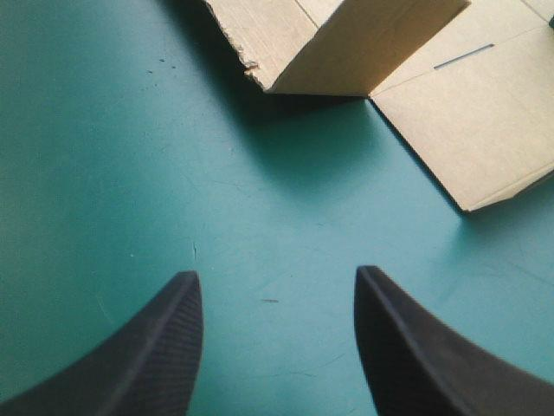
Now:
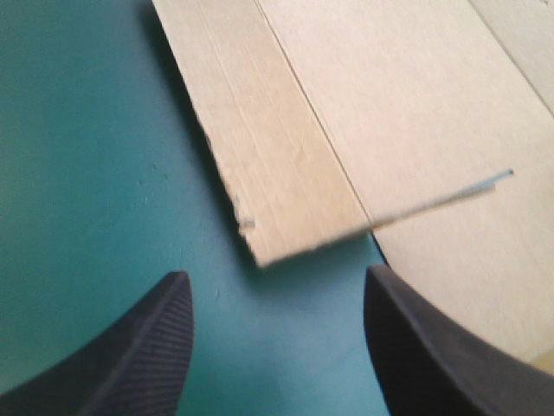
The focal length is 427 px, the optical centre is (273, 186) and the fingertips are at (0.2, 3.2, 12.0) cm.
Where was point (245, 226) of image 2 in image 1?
[250, 67]
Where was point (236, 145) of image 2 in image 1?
[236, 15]
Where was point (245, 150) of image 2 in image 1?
[244, 20]
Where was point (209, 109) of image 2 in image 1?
out of view
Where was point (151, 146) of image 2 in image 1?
[143, 48]
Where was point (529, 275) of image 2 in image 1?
[519, 118]
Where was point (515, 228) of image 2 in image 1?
[501, 84]
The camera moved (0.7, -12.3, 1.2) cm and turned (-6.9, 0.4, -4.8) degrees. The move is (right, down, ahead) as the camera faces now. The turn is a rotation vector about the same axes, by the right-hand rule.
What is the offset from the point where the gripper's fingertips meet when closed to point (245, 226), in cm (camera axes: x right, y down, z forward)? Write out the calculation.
Match in image 1: (250, 67)
Lens distortion: small
Without the rotation = (250, 67) rotated by (6.9, -0.4, 4.8) degrees = (259, 8)
Shift in y = 8 - 226 = -218 px
Pixels from centre = 8 - 186 = -178 px
Depth = (focal length × move down - pixels from centre × move ahead) / shift = (427 × (-12.3) - (-178) × 1.2) / (-218) = (-5252.1 - (-213.6)) / (-218) = -5038.5 / (-218) = 23.1 cm
Right of the camera = (x - centre x) × depth / focal length = (245 - 273) × 23.1 / 427 = -1.5 cm
Down from the camera = (y - centre y) × depth / focal length = (226 - 186) × 23.1 / 427 = 2.2 cm
From the fingertips = (right, down, depth) - fingertips = (-1.5, 2.2, 23.1) - (0.2, 3.2, 12.0) = (-1.7, -1.0, 11.1) cm
Between the fingers? no
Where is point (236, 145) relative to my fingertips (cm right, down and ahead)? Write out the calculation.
Match in image 1: (236, 15)
Lens distortion: small
Without the rotation = (236, 15) rotated by (6.9, -0.4, 4.8) degrees = (248, -51)
Shift in y = -51 - 145 = -196 px
Pixels from centre = -51 - 186 = -237 px
Depth = (focal length × move down - pixels from centre × move ahead) / shift = (427 × (-12.3) - (-237) × 1.2) / (-196) = (-5252.1 - (-284.4)) / (-196) = -4967.7 / (-196) = 25.3 cm
Right of the camera = (x - centre x) × depth / focal length = (236 - 273) × 25.3 / 427 = -2.2 cm
Down from the camera = (y - centre y) × depth / focal length = (145 - 186) × 25.3 / 427 = -2.4 cm
From the fingertips = (right, down, depth) - fingertips = (-2.2, -2.4, 25.3) - (0.2, 3.2, 12.0) = (-2.4, -5.6, 13.3) cm
Between the fingers? no
